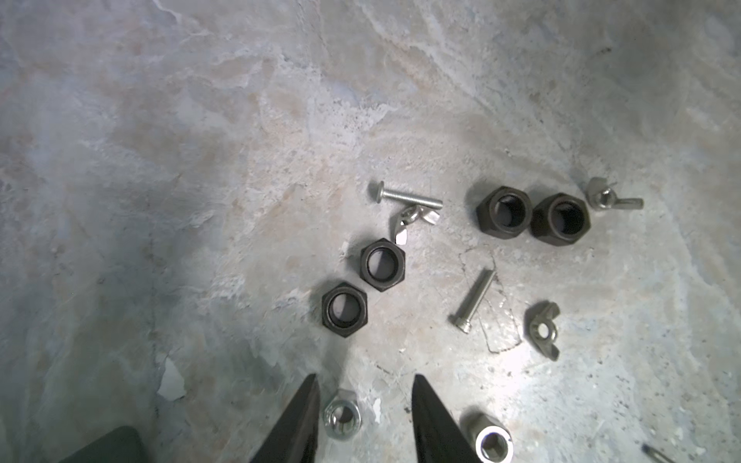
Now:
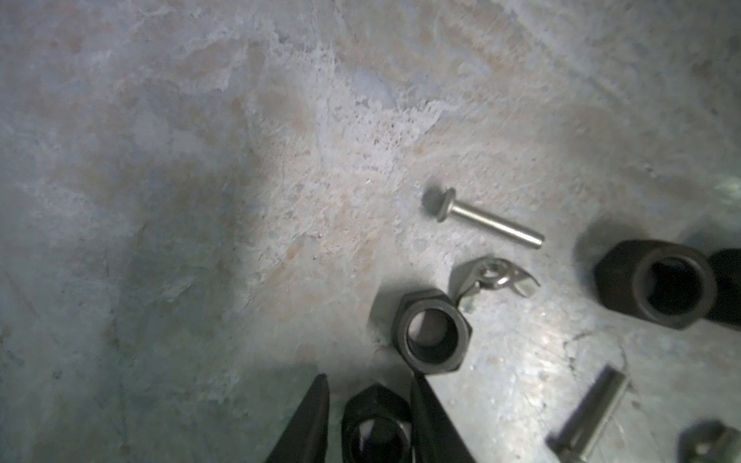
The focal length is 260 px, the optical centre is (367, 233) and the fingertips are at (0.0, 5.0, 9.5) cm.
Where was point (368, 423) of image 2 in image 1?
[337, 298]
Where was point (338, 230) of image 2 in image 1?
[318, 181]
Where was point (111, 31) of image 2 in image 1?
[164, 42]
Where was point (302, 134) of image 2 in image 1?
[297, 119]
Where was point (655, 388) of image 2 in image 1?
[512, 281]
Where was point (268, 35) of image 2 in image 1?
[277, 55]
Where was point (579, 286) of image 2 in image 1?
[468, 219]
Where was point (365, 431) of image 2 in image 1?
[336, 303]
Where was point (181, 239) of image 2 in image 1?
[207, 184]
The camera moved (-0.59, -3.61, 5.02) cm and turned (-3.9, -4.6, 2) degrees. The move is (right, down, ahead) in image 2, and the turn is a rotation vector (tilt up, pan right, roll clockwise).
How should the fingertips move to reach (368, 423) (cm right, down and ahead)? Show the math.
Match in image 1: (337, 298)
Lens distortion: small
With the camera's turn undone = (337, 298) rotated by (3.9, 4.6, -2) degrees = (360, 280)
Disparity in y = 280 - 423 = -143 px
Pixels from centre = 280 - 233 = 47 px
Depth = (focal length × move down - pixels from centre × move ahead) / disparity = (260 × (-3.61) - 47 × 5.02) / (-143) = (-938.6 - 235.94) / (-143) = -1174.54 / (-143) = 8.2 cm
Right of the camera ≈ 0.0 cm
Down from the camera ≈ 5.7 cm
From the fingertips = (right, down, depth) - fingertips = (0.0, 5.7, 8.2) - (0.0, 5.0, 9.5) = (0.0, 0.7, -1.3) cm
Is that point where the fingertips would close? yes
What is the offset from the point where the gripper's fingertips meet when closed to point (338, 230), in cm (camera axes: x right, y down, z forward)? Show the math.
Match in image 1: (318, 181)
Lens distortion: small
With the camera's turn undone = (318, 181) rotated by (3.9, 4.6, -2) degrees = (337, 164)
Disparity in y = 164 - 230 = -66 px
Pixels from centre = 164 - 233 = -69 px
Depth = (focal length × move down - pixels from centre × move ahead) / disparity = (260 × (-3.61) - (-69) × 5.02) / (-66) = (-938.6 - (-346.38)) / (-66) = -592.22 / (-66) = 9.0 cm
Right of the camera = (x - centre x) × depth / focal length = (338 - 367) × 9.0 / 260 = -1.0 cm
Down from the camera = (y - centre y) × depth / focal length = (230 - 233) × 9.0 / 260 = -0.1 cm
From the fingertips = (right, down, depth) - fingertips = (-1.0, -0.1, 9.0) - (0.0, 5.0, 9.5) = (-1.0, -5.1, -0.5) cm
Is that point where the fingertips would close? no
